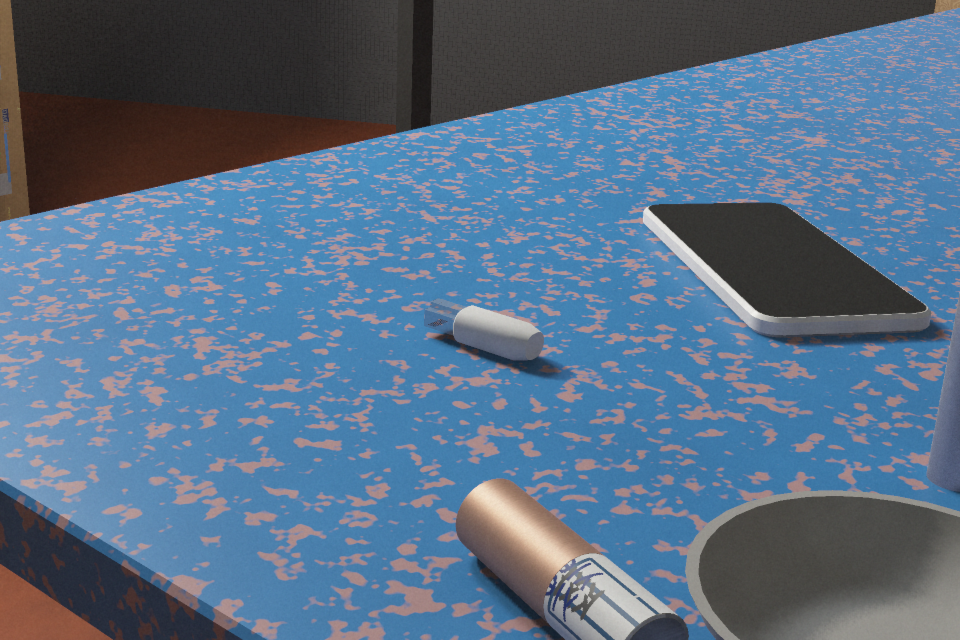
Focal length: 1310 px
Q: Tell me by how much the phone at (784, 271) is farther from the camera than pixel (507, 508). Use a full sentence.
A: Along the optical axis, the phone at (784, 271) is offset behind pixel (507, 508) by 8.6 inches.
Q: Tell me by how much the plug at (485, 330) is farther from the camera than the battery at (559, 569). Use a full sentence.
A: Along the optical axis, the plug at (485, 330) is offset behind the battery at (559, 569) by 6.4 inches.
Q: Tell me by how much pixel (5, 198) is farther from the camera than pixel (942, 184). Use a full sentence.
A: Along the optical axis, pixel (5, 198) is offset behind pixel (942, 184) by 71.2 inches.
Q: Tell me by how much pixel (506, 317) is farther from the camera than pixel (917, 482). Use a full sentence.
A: Along the optical axis, pixel (506, 317) is offset behind pixel (917, 482) by 3.1 inches.
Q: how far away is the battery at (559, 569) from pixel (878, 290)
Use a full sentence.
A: The distance of pixel (878, 290) from the battery at (559, 569) is about 10.8 inches.
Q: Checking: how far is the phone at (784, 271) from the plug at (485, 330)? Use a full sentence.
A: From the phone at (784, 271) to the plug at (485, 330) it is 5.9 inches.
